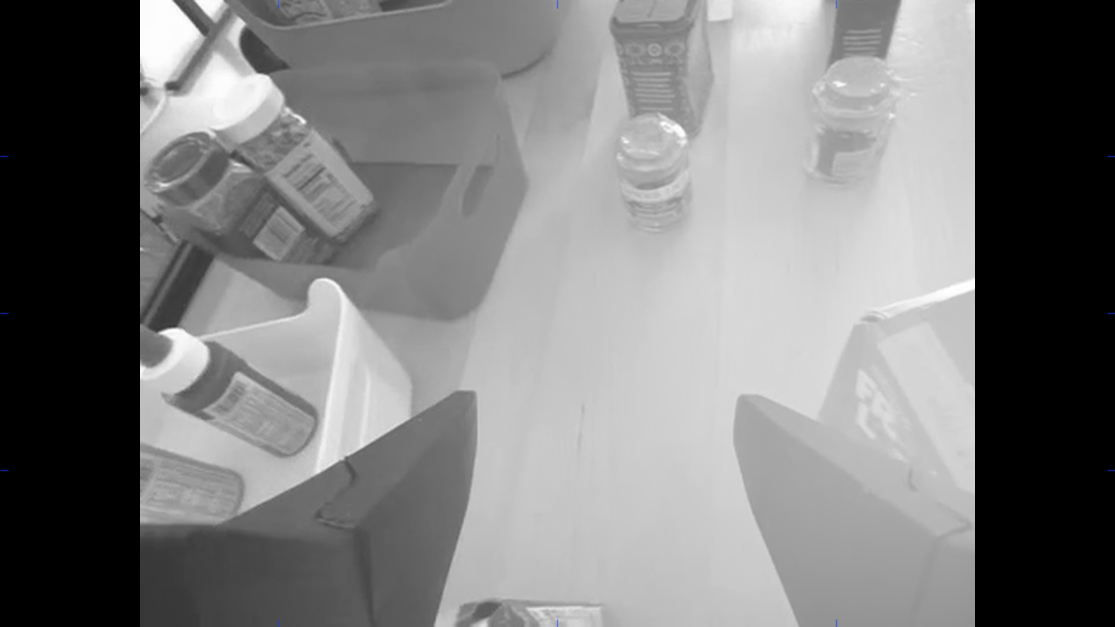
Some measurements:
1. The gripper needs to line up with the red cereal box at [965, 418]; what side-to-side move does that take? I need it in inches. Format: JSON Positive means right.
{"right_in": 3.4}
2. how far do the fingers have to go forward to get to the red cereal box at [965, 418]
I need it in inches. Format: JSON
{"result_in": 0.7}
